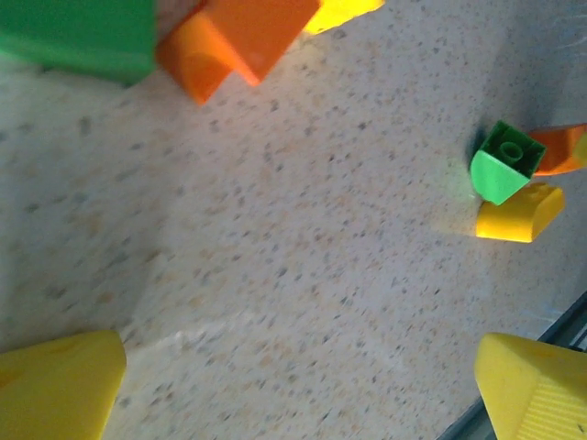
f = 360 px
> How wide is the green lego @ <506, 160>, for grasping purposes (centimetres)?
Probably around 3.1 cm.
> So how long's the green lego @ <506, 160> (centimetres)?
4.3 cm end to end.
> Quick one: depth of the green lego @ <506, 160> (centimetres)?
About 20.4 cm from the camera.
